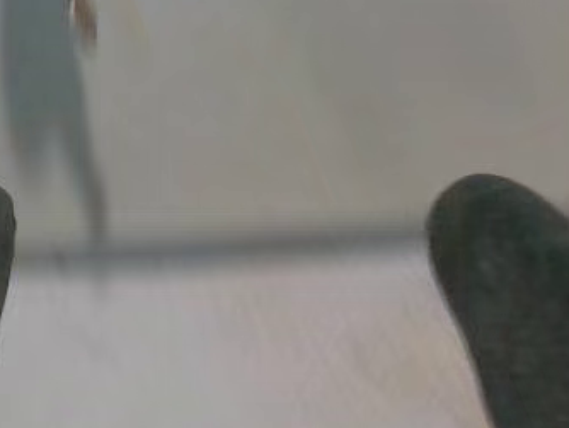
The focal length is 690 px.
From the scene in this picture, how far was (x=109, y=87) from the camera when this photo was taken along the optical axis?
0.549ft

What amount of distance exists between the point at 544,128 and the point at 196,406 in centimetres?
12.5

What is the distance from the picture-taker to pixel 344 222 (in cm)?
17.7

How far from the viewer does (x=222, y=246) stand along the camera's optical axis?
0.185m

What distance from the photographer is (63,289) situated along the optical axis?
0.199 meters

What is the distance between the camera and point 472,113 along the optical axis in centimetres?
16.0

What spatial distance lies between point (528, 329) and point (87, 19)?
12.4 centimetres

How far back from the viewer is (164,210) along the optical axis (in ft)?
0.597

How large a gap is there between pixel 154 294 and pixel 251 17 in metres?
0.084

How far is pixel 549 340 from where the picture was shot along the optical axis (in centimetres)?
7.7

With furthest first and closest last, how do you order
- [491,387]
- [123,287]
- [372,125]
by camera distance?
[123,287], [372,125], [491,387]

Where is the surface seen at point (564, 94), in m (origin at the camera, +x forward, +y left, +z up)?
(0.158, -0.060, 0.026)

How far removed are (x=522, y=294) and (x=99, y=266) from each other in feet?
0.450

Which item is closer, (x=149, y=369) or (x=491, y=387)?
(x=491, y=387)

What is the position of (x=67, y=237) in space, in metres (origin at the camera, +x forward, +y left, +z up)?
(0.190, 0.062, -0.007)

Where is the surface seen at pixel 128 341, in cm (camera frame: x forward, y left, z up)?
(20.4, 4.7, -3.8)

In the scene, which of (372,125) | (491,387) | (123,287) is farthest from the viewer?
(123,287)

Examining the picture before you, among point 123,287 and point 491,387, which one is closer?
point 491,387

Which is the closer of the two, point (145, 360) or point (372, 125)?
point (372, 125)

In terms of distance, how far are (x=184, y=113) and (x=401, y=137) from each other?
52 mm

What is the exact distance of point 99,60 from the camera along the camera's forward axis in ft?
0.539

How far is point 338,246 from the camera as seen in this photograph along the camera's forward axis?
18.0 cm

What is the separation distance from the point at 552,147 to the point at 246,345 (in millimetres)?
95
